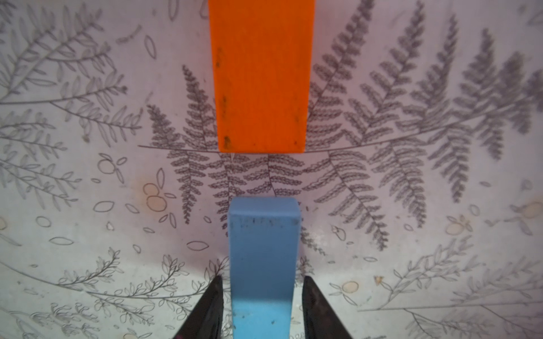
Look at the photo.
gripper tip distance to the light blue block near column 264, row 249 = 0.032 m.
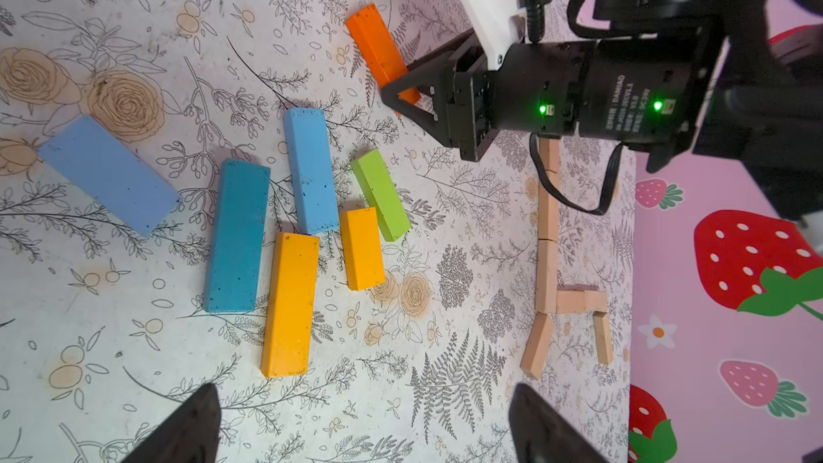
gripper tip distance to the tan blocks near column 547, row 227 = 0.431 m.
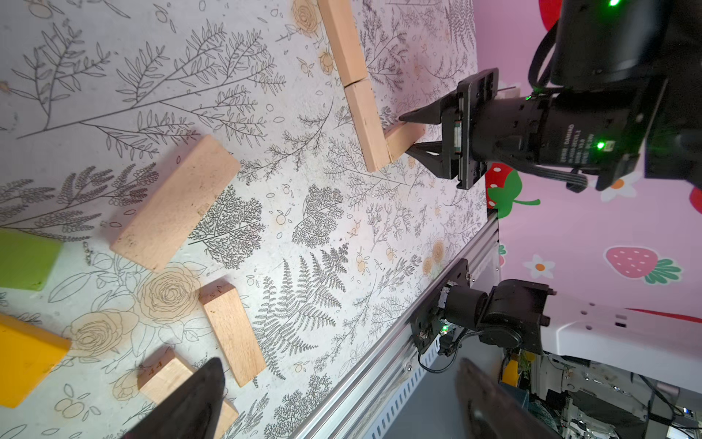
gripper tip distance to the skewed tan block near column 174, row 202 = 0.144 m.
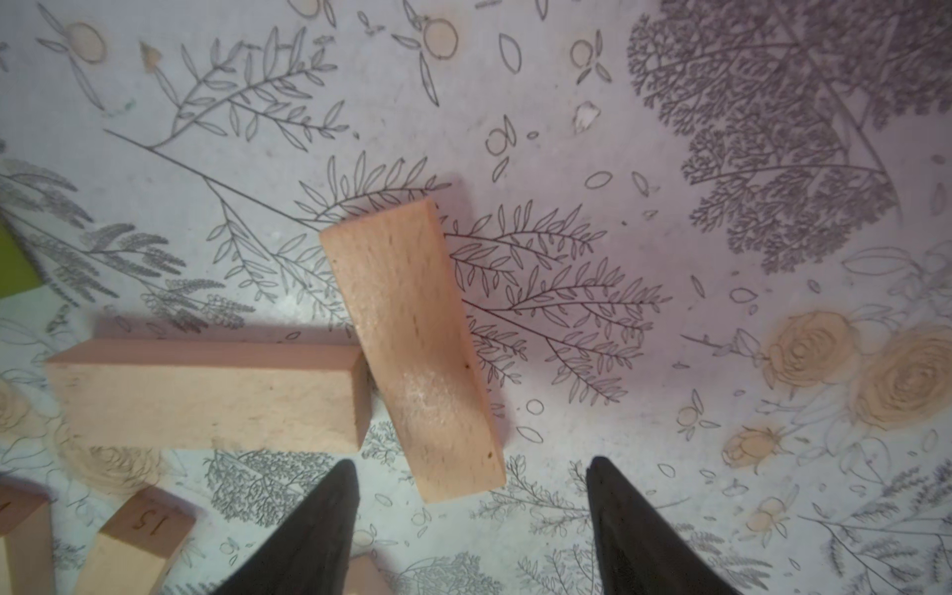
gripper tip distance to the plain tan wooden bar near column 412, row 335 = 0.043 m.
